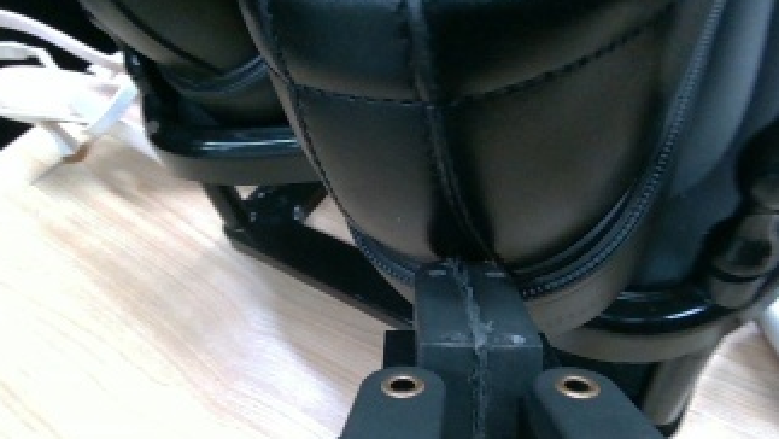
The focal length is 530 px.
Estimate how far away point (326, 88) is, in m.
0.079
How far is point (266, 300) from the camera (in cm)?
29.8
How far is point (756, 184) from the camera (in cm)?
10.7
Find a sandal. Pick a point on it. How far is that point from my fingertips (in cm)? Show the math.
Where the fingertips would meet: pixel (457, 305), depth ~ 11.2 cm
Sandal: pixel (80, 104), depth ~ 35.9 cm
Ahead = object depth - fingertip depth = 35.9 - 11.2 = 24.7 cm
Right of the fingertips ~ -24.0 cm
Down from the fingertips ~ -12.3 cm
Straight-line distance = sqrt(ahead**2 + right**2 + down**2) = sqrt(24.7**2 + (-24.0)**2 + (-12.3)**2) = 36.6 cm
